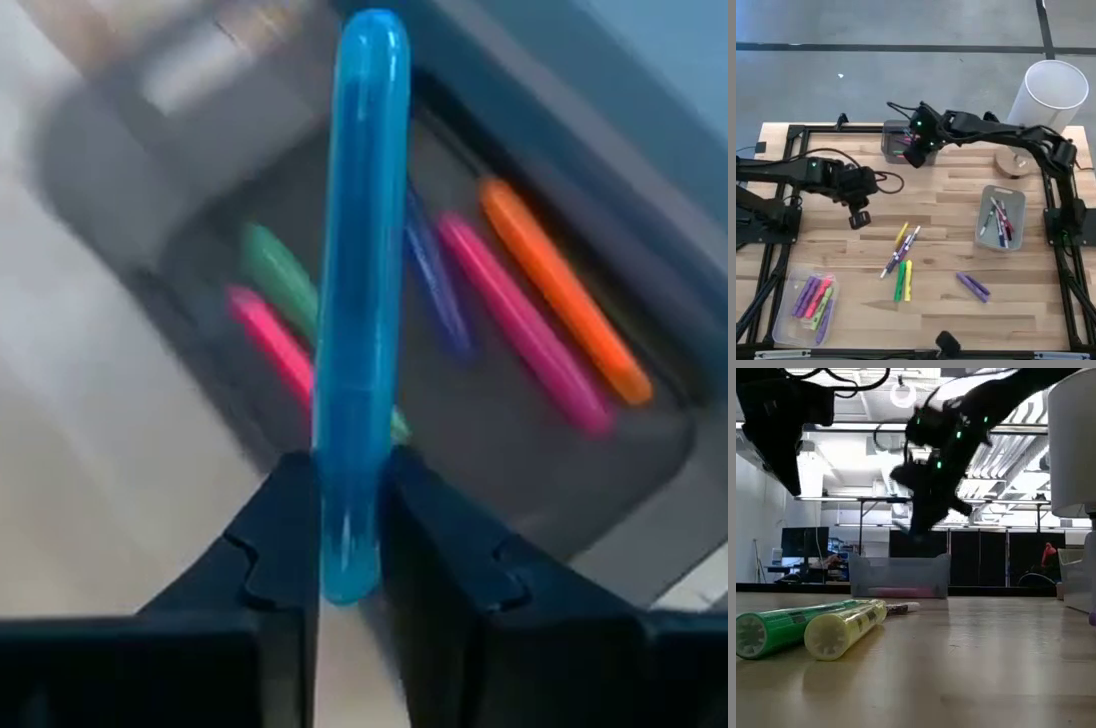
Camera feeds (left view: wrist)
Query: What depth does the camera see the spot at x=571, y=239 at (meters)?
Result: Roughly 0.231 metres.
Query: does the camera sit more than 0.5 metres from the spot at x=160, y=134
Return a boolean.
Result: False
Query: what's the real distance the spot at x=302, y=427 to the blue marker at pixel x=356, y=242
(Unit: meters)
Result: Roughly 0.133 metres.
Query: Let me know the depth of the blue marker at pixel x=356, y=242. (Unit: meters)
Result: Roughly 0.095 metres.
Query: From the camera, how far is the spot at x=13, y=245 (meters)?
Result: Roughly 0.234 metres.
Query: Check: the spot at x=302, y=427 nearer than 0.3 metres to camera? Return a boolean.
Result: True
Query: distance camera the spot at x=567, y=447
(Unit: meters)
Result: Roughly 0.222 metres.
Query: what's the real distance the spot at x=571, y=239 to the spot at x=13, y=245
(Unit: meters)
Result: Roughly 0.202 metres.
